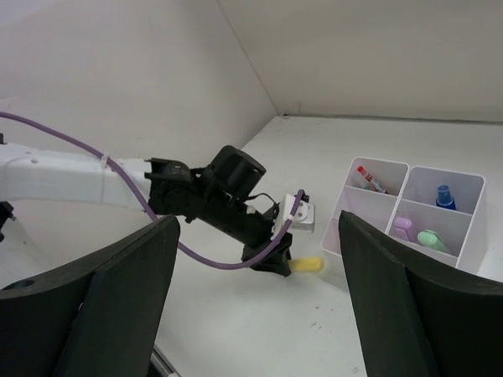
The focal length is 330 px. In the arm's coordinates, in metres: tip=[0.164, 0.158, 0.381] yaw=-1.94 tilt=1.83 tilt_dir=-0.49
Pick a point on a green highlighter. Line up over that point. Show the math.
Green highlighter: at (427, 238)
Spot straight below the gripper: below the picture
Offset right in the picture ≈ 0.103 m
Offset up in the picture ≈ 0.176 m
Picture right, in the arm's axes = (cos(yaw), sin(yaw)) = (cos(-1.94), sin(-1.94)) = (-0.361, -0.933)
Picture up, in the arm's axes = (-sin(yaw), cos(yaw)) = (0.933, -0.361)
Move = offset right · picture right + offset up · picture up = 0.103 · (-0.361, -0.933) + 0.176 · (0.933, -0.361) = (0.127, -0.160) m
New position = tip + move = (0.164, 0.158) + (0.127, -0.160) = (0.291, -0.002) m
Length of the move = √(0.127² + (-0.160)²) = 0.204 m
Lined up already (within 0.02 m)? 0.204 ≥ 0.02, so no
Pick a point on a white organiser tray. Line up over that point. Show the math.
White organiser tray: at (461, 228)
Spot straight below the gripper: below the picture
Offset right in the picture ≈ 0.150 m
Offset up in the picture ≈ 0.197 m
Picture right, in the arm's axes = (cos(yaw), sin(yaw)) = (cos(-1.94), sin(-1.94)) = (-0.361, -0.933)
Picture up, in the arm's axes = (-sin(yaw), cos(yaw)) = (0.933, -0.361)
Move = offset right · picture right + offset up · picture up = 0.150 · (-0.361, -0.933) + 0.197 · (0.933, -0.361) = (0.130, -0.211) m
New position = tip + move = (0.164, 0.158) + (0.130, -0.211) = (0.294, -0.053) m
Length of the move = √(0.130² + (-0.211)²) = 0.248 m
Lined up already (within 0.02 m)? 0.248 ≥ 0.02, so no
